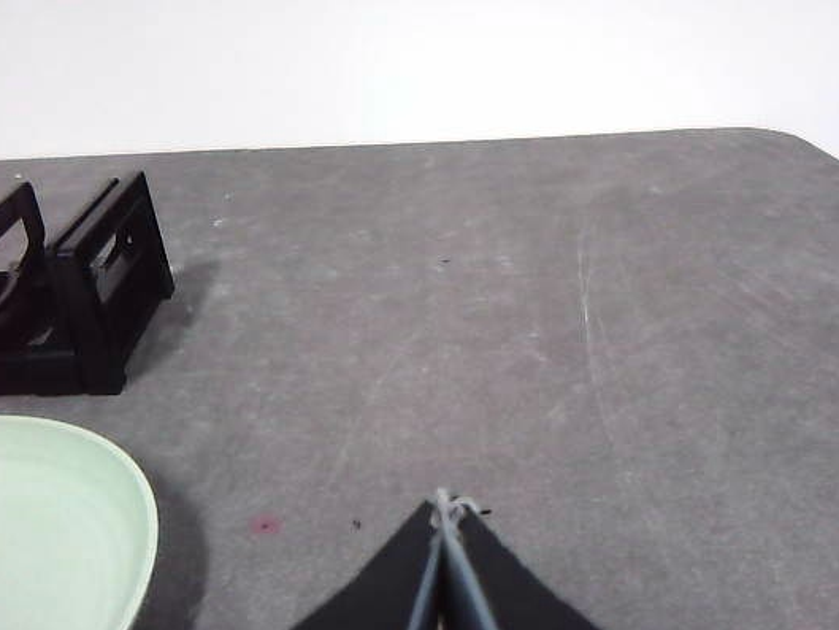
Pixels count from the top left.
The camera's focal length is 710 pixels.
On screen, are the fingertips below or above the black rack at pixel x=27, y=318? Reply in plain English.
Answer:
In the 2D image, the fingertips are below the black rack at pixel x=27, y=318.
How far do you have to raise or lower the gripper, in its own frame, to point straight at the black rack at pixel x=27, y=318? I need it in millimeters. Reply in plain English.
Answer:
For the arm to point straight at the black rack at pixel x=27, y=318, its up/down shift in the tool frame is 44mm down.
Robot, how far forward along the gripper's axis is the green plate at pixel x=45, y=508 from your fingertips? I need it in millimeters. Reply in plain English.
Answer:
The forward distance from the fingertips along the approach axis to the green plate at pixel x=45, y=508 is 140mm.
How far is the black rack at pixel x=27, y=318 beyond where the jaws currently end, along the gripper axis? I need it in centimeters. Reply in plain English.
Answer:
Depth-wise, along the approach, the black rack at pixel x=27, y=318 lies in front of the fingers by 27.9cm.
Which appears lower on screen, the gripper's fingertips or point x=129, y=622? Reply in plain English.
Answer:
In the image, point x=129, y=622 appears lower than the gripper's fingertips.
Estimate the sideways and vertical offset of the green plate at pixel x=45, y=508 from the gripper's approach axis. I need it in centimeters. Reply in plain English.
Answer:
To center the green plate at pixel x=45, y=508 on the tool axis, the gripper moves 16.6cm to the left and 8.4cm down.
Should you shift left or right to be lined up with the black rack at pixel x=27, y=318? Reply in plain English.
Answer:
Relative to my fingers, the black rack at pixel x=27, y=318 is on my left.
